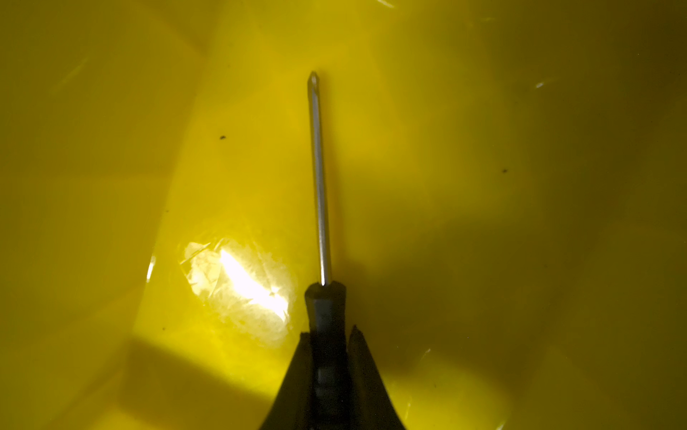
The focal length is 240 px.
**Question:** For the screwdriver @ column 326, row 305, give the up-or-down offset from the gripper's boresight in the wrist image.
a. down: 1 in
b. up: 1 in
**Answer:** b

